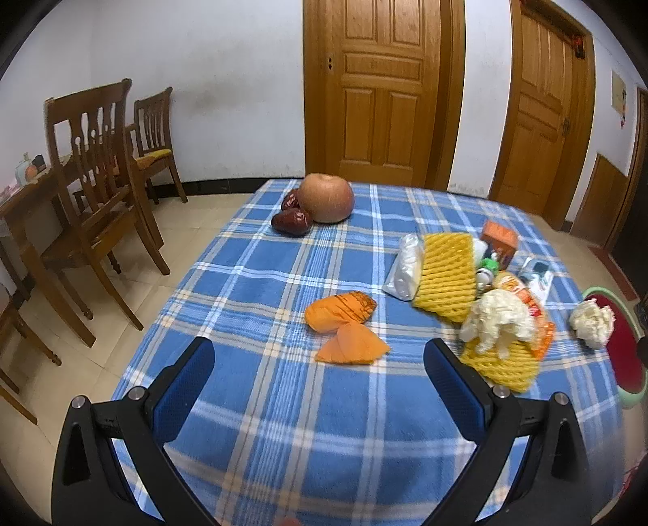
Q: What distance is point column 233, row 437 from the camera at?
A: 5.3 inches.
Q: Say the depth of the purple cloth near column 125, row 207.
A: Purple cloth not found.
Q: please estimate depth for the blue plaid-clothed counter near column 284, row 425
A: 5.7 inches.
